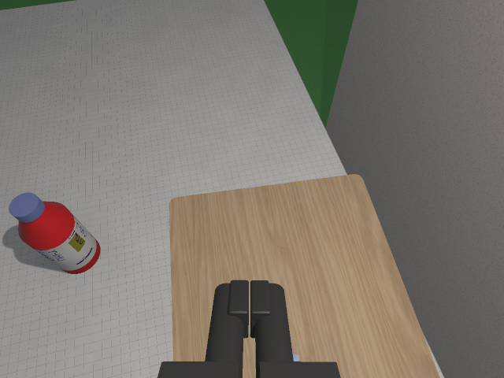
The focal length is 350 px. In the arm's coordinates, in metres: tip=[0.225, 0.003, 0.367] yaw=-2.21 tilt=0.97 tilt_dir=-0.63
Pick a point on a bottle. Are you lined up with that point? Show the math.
Bottle: at (54, 233)
Going straight down, the gripper lands at: (252, 368)
Offset right in the image ~ -0.223 m
Offset up in the image ~ 0.127 m
Image right, in the arm's axes = (cos(yaw), sin(yaw)) = (cos(-2.21), sin(-2.21)) = (-0.597, -0.803)
Image up, in the arm's axes = (-sin(yaw), cos(yaw)) = (0.803, -0.597)
Move = offset right * image right + offset up * image up = -0.223 * (-0.597, -0.803) + 0.127 * (0.803, -0.597) = (0.235, 0.103) m
New position = tip + move = (0.225, 0.003) + (0.235, 0.103) = (0.460, 0.106) m
Distance to move = sqrt(0.235**2 + 0.103**2) = 0.257 m
Lined up (within 0.02 m)? 0.257 >= 0.02, so no
